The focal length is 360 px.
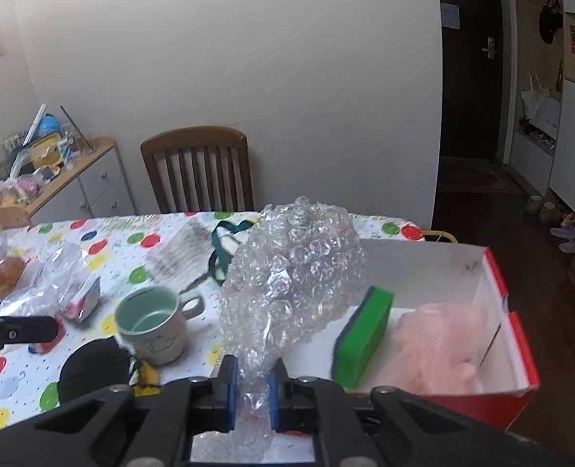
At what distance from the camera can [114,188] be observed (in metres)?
1.333

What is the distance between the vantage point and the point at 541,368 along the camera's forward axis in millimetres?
1115

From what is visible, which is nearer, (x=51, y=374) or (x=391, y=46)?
(x=51, y=374)

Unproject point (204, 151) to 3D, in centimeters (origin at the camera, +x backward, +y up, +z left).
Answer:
(-134.6, 32.0, 31.2)

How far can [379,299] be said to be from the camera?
39.8cm

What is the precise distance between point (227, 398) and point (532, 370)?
295mm

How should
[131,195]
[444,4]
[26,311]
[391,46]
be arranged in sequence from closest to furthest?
[26,311] < [391,46] < [131,195] < [444,4]

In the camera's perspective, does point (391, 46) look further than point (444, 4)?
No

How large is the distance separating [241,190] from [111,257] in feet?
2.518

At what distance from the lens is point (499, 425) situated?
0.269 m

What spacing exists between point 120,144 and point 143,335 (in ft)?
3.995

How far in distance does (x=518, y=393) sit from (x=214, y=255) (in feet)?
1.513

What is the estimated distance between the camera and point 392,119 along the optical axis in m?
1.252

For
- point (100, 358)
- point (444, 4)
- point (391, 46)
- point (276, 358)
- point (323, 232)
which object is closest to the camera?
point (276, 358)

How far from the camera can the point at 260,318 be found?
12.7cm

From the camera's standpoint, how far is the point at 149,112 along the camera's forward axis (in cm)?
128.4

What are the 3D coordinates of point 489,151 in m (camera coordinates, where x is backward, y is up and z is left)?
(-2.776, 0.762, -1.782)

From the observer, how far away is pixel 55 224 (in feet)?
2.636

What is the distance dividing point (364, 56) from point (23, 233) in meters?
1.203

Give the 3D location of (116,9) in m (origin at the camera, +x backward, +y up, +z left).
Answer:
(-1.052, 0.868, 0.600)

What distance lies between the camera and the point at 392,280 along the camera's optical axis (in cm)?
45.4

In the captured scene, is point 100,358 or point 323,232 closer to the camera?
point 323,232

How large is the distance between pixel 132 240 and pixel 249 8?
0.902 m
